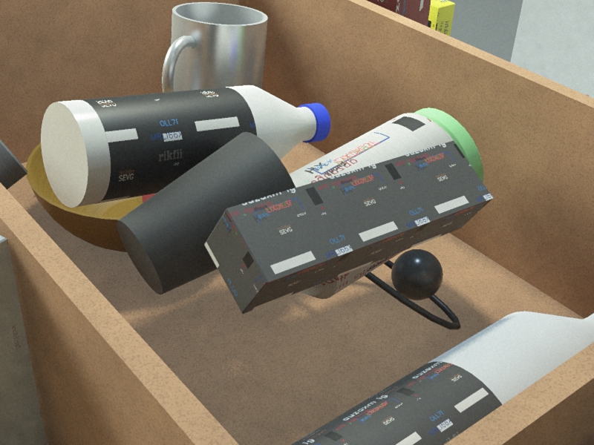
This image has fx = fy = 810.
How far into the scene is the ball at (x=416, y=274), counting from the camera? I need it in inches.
24.0 inches

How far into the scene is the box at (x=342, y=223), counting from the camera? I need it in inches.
17.9 inches

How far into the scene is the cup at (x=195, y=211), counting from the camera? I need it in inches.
18.9 inches

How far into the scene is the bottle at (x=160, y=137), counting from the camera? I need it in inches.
20.3 inches

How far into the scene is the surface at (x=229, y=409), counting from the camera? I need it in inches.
21.5 inches

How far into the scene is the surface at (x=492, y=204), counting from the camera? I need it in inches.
26.7 inches

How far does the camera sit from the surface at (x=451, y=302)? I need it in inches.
25.6 inches

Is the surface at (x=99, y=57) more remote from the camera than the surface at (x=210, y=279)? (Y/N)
Y

